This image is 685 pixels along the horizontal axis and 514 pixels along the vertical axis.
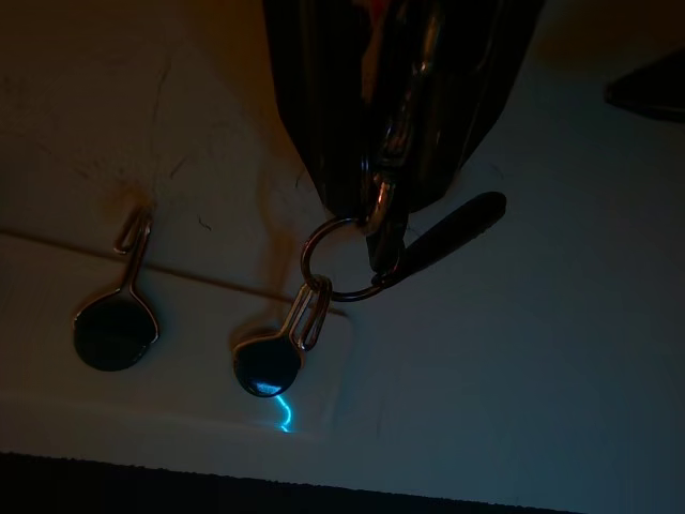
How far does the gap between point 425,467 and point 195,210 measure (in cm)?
13.9

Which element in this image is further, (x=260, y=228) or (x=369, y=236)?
(x=260, y=228)

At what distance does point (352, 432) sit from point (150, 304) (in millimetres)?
89

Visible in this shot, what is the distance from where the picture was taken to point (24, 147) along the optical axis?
115 millimetres

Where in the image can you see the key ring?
(343,257)

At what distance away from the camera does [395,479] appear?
17.5 centimetres

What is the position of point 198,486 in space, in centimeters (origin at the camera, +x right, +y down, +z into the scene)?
(-5.2, 8.0, 15.1)

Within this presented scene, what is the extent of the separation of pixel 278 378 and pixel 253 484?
47mm

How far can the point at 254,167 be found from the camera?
0.433 ft

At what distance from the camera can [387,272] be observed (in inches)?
4.09

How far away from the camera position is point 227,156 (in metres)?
0.13

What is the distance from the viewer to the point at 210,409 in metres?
0.15

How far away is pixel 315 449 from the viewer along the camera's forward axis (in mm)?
161

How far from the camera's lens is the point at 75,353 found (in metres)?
0.13

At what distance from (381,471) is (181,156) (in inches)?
5.56

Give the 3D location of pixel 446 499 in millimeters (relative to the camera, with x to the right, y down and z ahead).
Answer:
(46, 104, 186)
